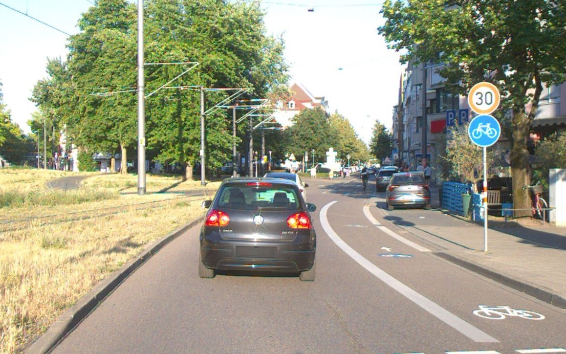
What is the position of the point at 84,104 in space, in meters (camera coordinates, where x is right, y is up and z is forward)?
(-18.01, 6.26, 71.17)

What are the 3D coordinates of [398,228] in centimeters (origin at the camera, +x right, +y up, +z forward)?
(350, -148, 2404)

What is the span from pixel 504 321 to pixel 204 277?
13.7 ft

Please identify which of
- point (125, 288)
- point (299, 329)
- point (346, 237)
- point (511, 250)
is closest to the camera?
point (299, 329)

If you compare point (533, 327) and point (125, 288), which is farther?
point (125, 288)

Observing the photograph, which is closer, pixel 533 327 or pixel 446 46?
pixel 533 327

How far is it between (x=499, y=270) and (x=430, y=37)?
12.2m

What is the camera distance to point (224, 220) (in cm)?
1094

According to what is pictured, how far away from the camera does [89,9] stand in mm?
70531

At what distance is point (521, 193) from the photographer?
974 inches

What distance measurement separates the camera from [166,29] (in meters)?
60.3

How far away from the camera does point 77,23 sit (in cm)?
7243

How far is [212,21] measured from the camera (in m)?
58.7

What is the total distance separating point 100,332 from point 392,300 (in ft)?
13.1

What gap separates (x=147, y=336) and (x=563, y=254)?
10.1 m

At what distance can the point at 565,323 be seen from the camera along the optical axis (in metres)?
8.77

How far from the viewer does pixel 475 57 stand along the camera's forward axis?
87.0 feet

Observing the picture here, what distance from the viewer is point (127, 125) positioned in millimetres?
63598

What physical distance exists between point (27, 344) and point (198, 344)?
4.96 feet

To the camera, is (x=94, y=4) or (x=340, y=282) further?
(x=94, y=4)

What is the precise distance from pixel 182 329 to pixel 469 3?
2185 cm

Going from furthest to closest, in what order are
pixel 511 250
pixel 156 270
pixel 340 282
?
pixel 511 250
pixel 156 270
pixel 340 282

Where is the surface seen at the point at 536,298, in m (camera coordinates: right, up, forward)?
(3.38, -1.54, 10.62)
